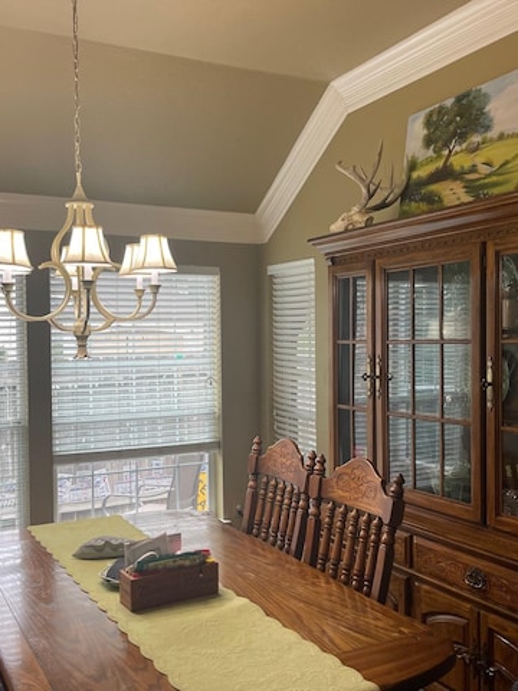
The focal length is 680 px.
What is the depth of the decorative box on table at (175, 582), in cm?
192.9
